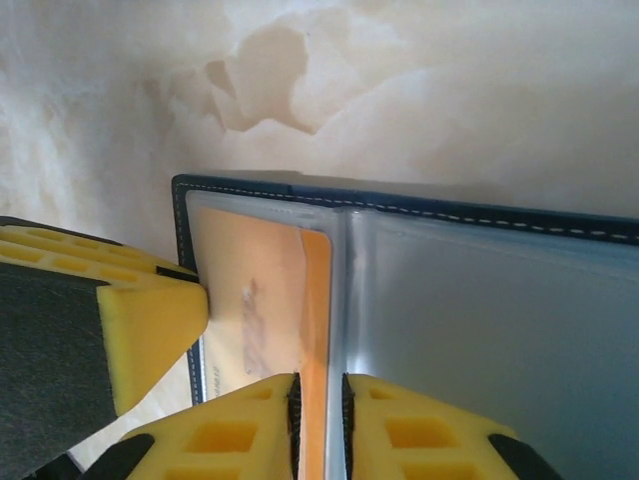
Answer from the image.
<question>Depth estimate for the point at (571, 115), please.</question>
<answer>2.7 inches</answer>
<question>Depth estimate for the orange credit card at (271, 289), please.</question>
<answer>4.1 inches</answer>
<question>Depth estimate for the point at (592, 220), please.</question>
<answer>2.7 inches</answer>
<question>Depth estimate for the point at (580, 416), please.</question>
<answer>2.7 inches</answer>
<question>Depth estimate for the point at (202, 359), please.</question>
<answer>5.5 inches</answer>
